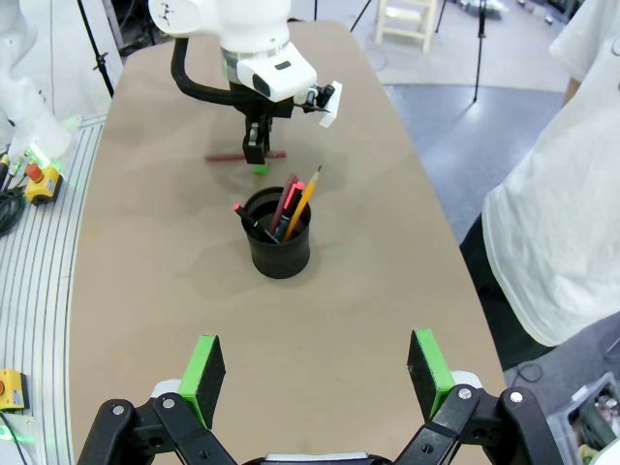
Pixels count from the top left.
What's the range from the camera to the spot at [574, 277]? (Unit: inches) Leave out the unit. 17.0
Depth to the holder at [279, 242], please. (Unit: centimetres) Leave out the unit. 40.2
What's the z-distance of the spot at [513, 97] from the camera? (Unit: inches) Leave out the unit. 88.6
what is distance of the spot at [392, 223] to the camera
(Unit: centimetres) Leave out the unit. 52.5
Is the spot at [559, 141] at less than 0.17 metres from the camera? No
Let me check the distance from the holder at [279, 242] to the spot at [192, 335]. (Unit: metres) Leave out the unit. 0.175
